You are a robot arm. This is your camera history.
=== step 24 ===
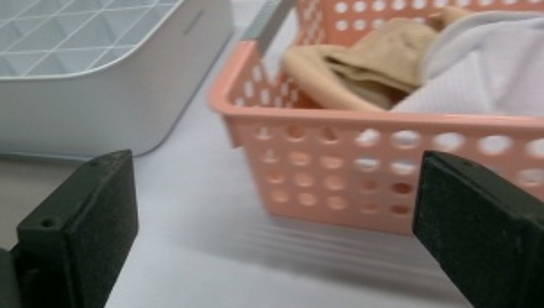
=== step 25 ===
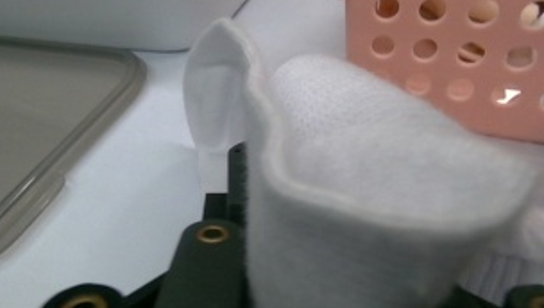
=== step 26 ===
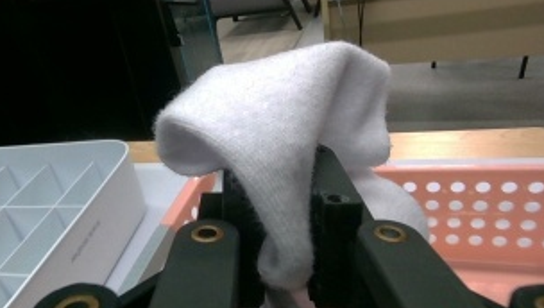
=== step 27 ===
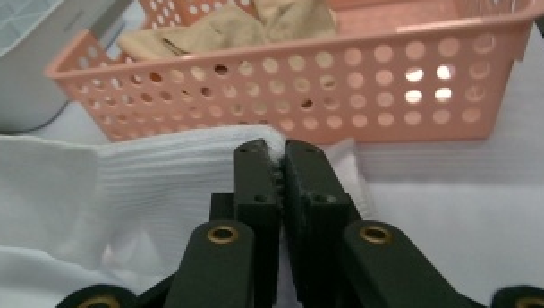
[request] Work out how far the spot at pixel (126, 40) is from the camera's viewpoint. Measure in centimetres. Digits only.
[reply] 31.7
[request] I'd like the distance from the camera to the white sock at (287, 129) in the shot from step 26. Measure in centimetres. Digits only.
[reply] 8.0
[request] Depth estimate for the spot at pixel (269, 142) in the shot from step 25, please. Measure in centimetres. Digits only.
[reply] 7.7
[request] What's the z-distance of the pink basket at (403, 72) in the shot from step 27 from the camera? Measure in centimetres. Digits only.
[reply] 20.9
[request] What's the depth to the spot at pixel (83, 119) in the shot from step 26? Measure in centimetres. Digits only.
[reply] 151.3
